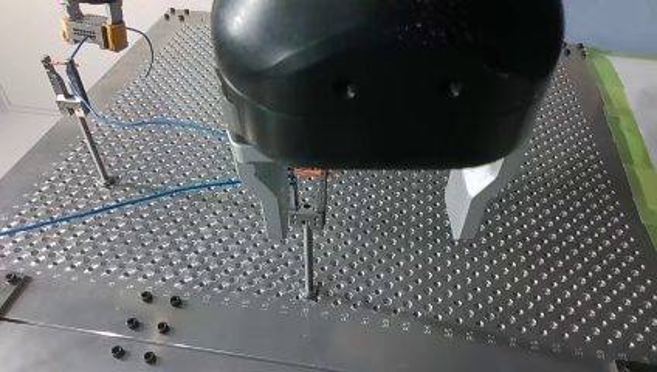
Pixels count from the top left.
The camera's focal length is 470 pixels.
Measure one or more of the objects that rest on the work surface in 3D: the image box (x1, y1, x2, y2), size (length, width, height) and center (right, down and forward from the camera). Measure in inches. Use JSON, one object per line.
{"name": "metal clamp", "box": [290, 170, 328, 299], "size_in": [1.1, 1.1, 5.7], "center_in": [-0.7, 2.4, 16.7]}

